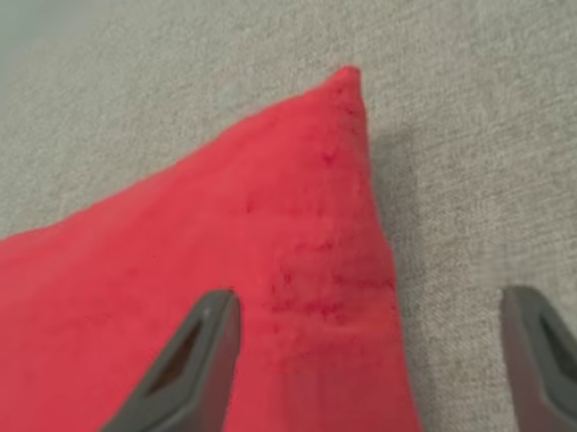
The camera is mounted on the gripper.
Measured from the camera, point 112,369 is 0.15 meters away.
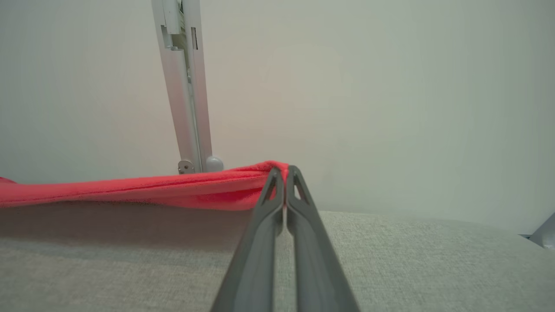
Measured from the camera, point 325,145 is 0.47 meters away.
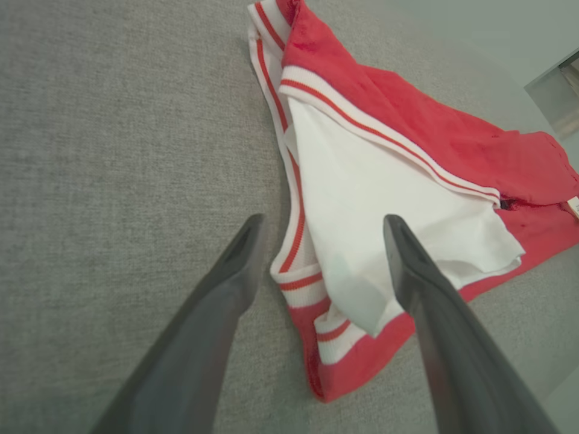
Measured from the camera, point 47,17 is 0.13 meters away.
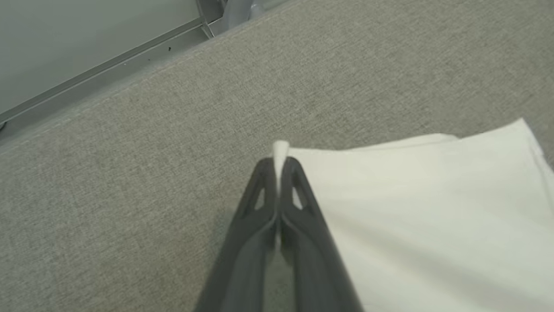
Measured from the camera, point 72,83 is 0.47 meters away.
